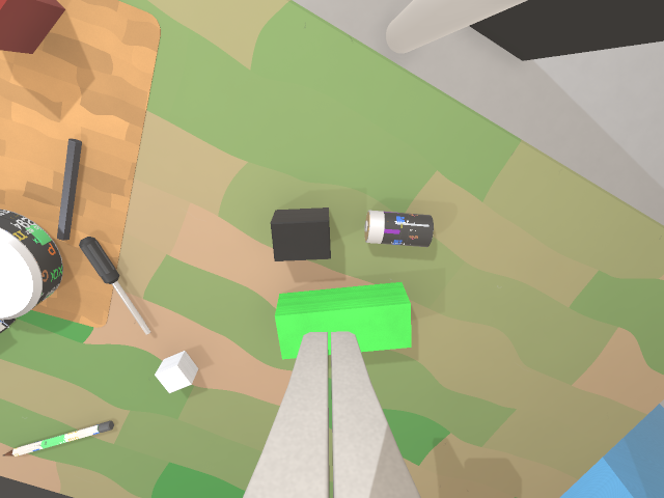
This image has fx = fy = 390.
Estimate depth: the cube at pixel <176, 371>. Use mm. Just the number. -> 348
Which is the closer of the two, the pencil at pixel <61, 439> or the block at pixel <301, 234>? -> block
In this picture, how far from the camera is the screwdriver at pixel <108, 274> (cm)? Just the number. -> 32.3
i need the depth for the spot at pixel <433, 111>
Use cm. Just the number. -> 29.3
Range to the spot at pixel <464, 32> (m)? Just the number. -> 1.061
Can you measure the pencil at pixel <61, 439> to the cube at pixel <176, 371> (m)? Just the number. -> 0.165
